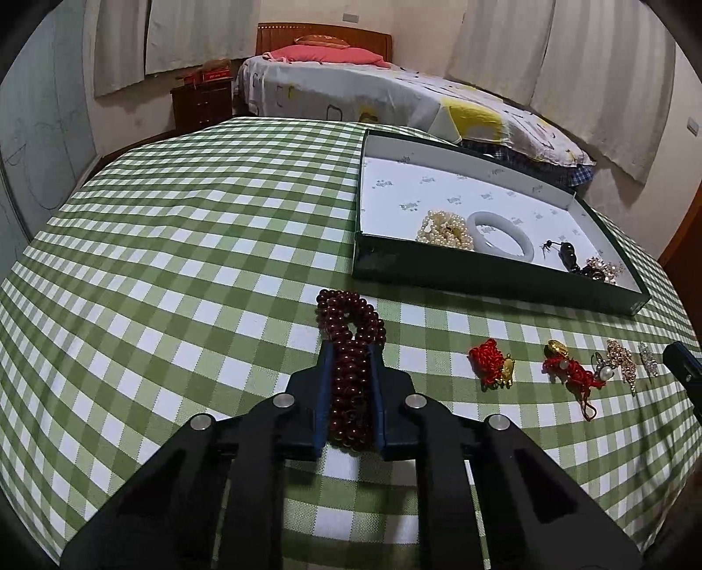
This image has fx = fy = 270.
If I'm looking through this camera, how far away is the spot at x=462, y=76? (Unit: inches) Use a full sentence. Along the camera's viewing axis, the spot at x=462, y=76 is 59.1in out.
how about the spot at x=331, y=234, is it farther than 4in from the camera yes
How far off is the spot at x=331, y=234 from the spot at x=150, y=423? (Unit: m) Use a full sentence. In the real scene, the spot at x=150, y=423 and the spot at x=331, y=234 are separated by 0.167m, point to point.
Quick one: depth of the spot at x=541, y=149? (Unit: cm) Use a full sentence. The depth of the spot at x=541, y=149 is 68.9cm.
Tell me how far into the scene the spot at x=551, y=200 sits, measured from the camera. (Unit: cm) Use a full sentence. The camera sees the spot at x=551, y=200 at a depth of 30.7cm.
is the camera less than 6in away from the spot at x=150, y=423 yes
